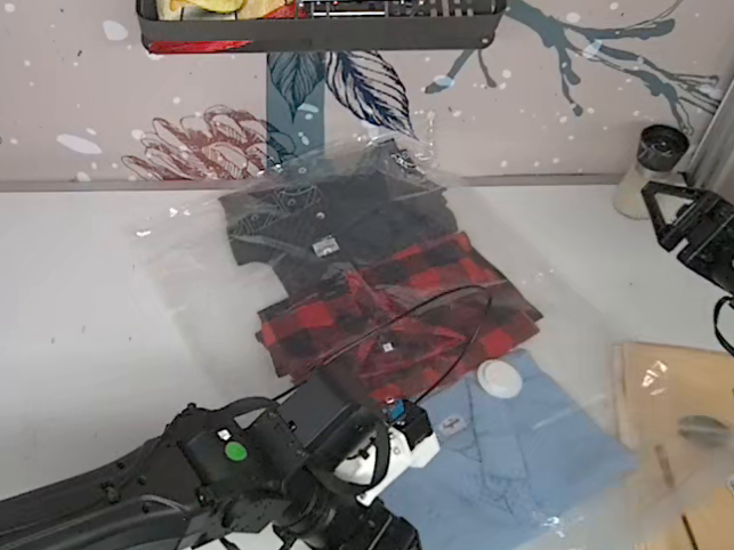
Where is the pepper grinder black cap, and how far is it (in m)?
(660, 148), 1.116 m
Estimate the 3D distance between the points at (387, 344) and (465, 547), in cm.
25.8
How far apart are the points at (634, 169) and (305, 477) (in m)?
0.76
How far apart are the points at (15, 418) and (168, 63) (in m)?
0.51
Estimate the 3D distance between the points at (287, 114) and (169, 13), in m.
0.35
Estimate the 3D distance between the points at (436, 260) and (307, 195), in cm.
20.0
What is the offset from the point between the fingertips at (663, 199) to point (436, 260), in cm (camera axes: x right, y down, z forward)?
-17.8, 6.5, 25.9
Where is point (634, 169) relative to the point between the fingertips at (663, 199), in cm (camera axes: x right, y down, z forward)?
10.6, -6.1, 30.5
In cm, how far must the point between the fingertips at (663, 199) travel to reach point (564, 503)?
34.4
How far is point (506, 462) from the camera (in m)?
0.93
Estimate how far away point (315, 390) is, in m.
0.60
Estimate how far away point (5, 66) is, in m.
1.13
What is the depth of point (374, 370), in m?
0.98
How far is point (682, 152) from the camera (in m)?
1.12
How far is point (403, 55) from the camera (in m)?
1.14
